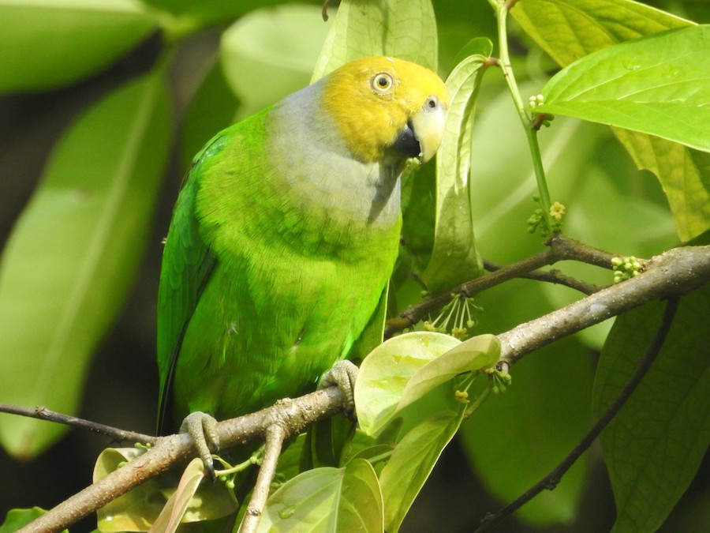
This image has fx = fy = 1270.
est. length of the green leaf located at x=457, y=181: 10.2 centimetres
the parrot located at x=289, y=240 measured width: 10.3 centimetres
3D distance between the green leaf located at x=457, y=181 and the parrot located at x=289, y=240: 8.2 centimetres
